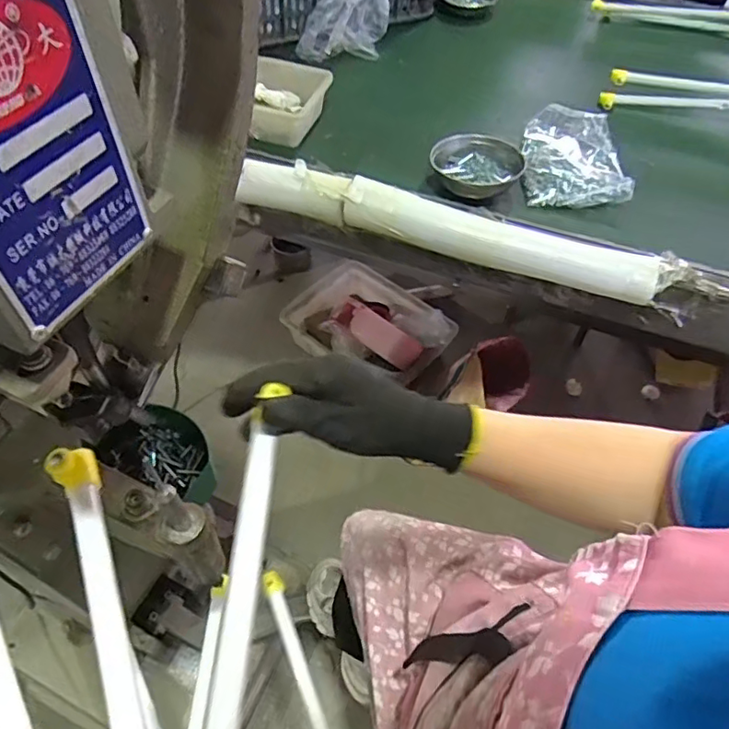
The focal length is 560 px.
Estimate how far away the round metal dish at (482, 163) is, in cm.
90.9
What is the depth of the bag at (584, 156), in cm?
96.8
